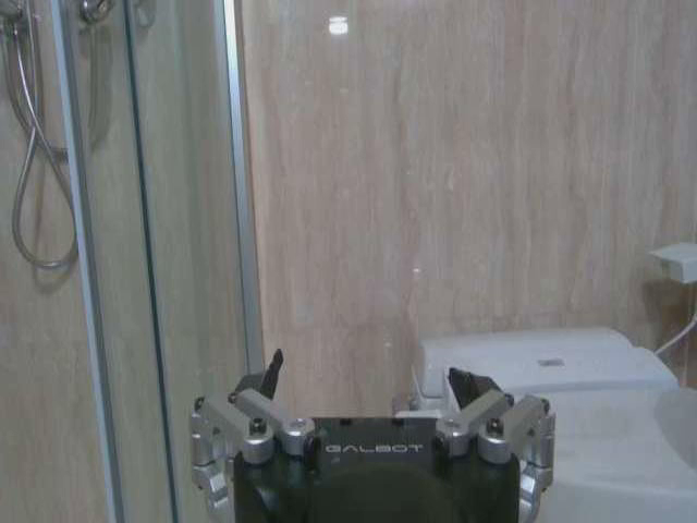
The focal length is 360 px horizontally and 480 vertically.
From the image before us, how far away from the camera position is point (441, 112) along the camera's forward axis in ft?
2.711

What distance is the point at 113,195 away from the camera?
0.414 m

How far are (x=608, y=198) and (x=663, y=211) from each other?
0.135 m

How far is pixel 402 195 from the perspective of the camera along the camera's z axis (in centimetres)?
83.9

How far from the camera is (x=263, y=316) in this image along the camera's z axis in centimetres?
85.1

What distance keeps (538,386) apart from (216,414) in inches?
22.56

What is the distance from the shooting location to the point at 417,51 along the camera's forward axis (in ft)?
2.679

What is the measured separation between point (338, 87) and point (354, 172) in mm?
151

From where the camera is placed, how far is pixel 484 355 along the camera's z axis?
0.676m

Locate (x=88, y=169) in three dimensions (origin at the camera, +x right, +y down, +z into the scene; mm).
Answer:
(-288, -82, 385)

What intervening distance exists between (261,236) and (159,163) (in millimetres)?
339

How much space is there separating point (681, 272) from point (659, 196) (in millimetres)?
175

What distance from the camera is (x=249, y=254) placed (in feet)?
2.734

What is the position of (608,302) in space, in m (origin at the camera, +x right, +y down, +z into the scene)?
(0.628, 0.062, 0.859)

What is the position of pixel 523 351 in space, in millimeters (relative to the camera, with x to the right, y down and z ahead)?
(324, 117, 666)

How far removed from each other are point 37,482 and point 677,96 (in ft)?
5.646

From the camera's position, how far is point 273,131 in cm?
82.1

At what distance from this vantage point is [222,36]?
2.478 ft
